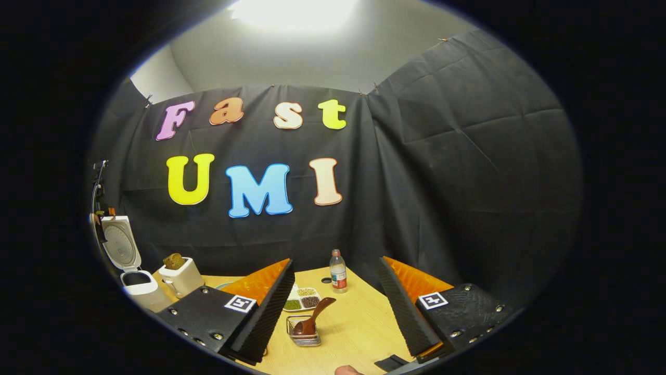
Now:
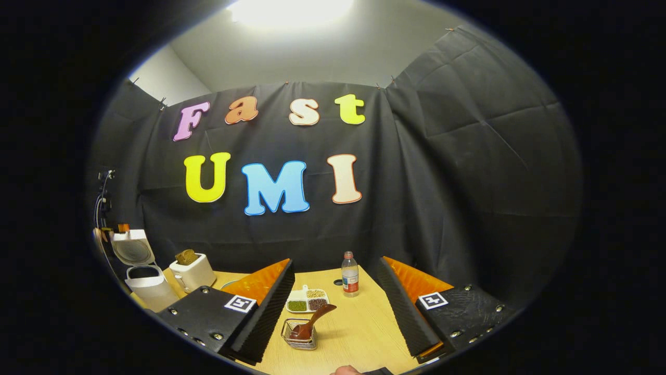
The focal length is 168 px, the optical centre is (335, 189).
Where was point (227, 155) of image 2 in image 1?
[210, 156]
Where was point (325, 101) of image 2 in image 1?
[309, 106]
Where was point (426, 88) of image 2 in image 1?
[407, 97]
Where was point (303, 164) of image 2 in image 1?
[286, 167]
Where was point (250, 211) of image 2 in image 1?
[234, 213]
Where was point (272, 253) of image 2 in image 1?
[257, 255]
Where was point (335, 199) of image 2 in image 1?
[317, 201]
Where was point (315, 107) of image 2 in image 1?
[299, 111]
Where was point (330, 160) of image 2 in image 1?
[312, 164]
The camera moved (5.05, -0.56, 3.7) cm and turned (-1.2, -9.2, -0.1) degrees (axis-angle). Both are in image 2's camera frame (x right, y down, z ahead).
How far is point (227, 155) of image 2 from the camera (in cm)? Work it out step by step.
Match in image 1: (210, 156)
Lens distortion: too large to triangulate
Depth ~ 82.1 cm
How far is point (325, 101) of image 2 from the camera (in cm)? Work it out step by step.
Match in image 1: (309, 106)
Lens distortion: too large to triangulate
Depth ~ 101.7 cm
